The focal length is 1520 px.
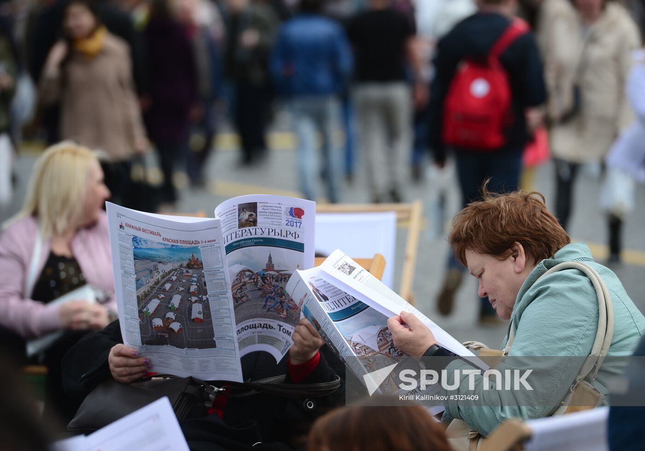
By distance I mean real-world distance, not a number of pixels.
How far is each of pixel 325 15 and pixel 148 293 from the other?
9.67 meters

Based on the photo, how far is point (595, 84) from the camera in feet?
32.9

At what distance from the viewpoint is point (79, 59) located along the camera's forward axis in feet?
35.6

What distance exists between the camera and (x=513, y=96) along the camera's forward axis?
8.45 m

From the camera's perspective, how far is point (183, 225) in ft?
12.1

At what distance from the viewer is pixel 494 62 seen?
8273 mm

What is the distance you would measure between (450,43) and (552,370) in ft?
17.7

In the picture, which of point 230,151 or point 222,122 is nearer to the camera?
point 230,151

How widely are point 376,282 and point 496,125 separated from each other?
14.9 ft

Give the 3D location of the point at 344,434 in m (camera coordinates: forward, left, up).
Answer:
(2.49, -0.04, -0.34)

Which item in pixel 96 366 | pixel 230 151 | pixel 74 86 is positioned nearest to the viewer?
pixel 96 366

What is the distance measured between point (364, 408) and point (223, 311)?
57.7 inches

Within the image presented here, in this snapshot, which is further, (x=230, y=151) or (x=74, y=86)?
(x=230, y=151)

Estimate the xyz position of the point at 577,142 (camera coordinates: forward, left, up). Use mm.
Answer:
(10227, -1716, 558)

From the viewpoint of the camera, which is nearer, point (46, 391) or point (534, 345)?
point (534, 345)

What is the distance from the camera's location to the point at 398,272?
10.1 meters

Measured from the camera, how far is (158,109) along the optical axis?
13523 millimetres

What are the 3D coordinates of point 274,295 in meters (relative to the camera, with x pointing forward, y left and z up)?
(4.21, 0.13, -0.19)

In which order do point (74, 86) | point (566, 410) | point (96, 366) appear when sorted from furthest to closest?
point (74, 86)
point (96, 366)
point (566, 410)

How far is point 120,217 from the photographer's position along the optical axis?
3.85m

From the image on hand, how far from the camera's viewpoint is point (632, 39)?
9.90 m

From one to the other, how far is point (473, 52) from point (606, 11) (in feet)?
6.54

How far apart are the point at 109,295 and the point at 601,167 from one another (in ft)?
21.7
